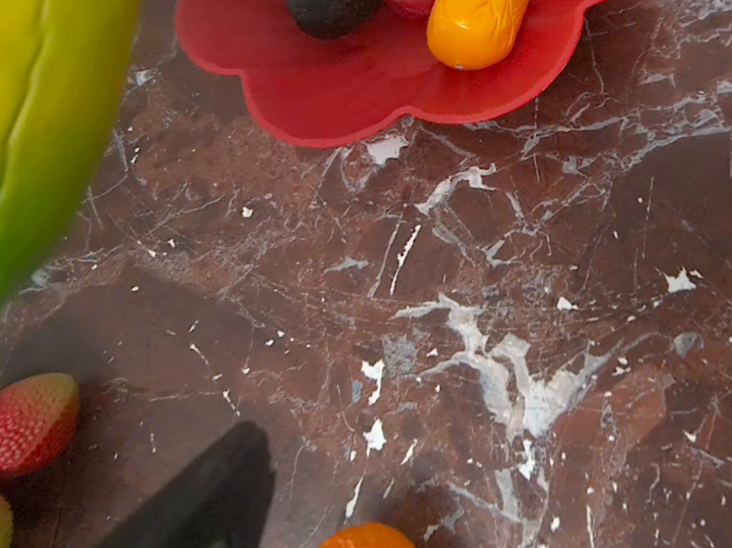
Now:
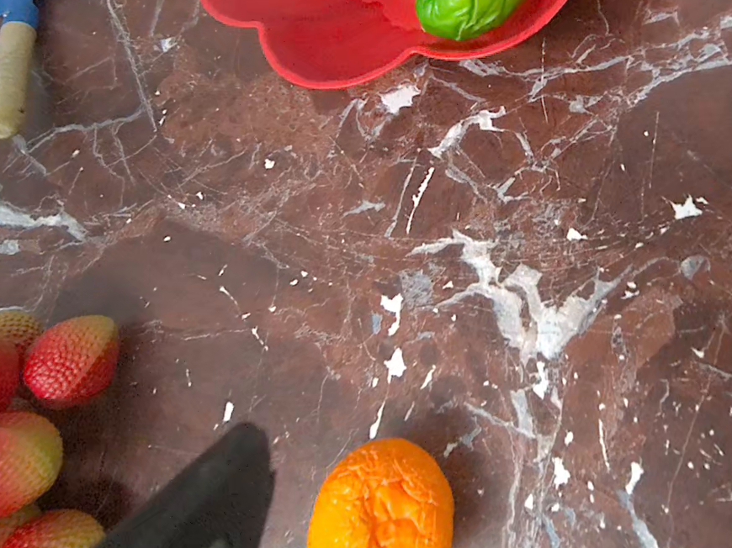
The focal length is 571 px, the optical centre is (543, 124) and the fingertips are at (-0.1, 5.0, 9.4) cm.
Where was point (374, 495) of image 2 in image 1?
out of view
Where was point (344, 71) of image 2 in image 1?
[330, 127]
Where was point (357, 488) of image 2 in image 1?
out of view
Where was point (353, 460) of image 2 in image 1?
out of view
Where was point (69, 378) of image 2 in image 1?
[23, 446]
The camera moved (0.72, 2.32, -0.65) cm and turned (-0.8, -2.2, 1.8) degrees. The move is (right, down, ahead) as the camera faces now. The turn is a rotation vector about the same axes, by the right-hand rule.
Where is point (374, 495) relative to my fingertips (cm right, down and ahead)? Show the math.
Match in image 1: out of view, so can't triangulate
Depth ≈ 19.9 cm
Right of the camera ≈ -5.9 cm
Down from the camera ≈ 12.1 cm
Offset = (right, down, depth) − fingertips = (-5.9, 12.1, 19.9) − (-0.1, 5.0, 9.4) = (-5.8, 7.1, 10.5) cm
Would the fingertips close on that exact spot? no
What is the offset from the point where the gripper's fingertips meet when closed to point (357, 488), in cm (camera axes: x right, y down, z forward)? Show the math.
Match in image 1: out of view, so can't triangulate
Depth ≈ 20.0 cm
Right of the camera ≈ -6.5 cm
Down from the camera ≈ 11.9 cm
Offset = (right, down, depth) − fingertips = (-6.5, 11.9, 20.0) − (-0.1, 5.0, 9.4) = (-6.4, 6.9, 10.6) cm
Would the fingertips close on that exact spot? no
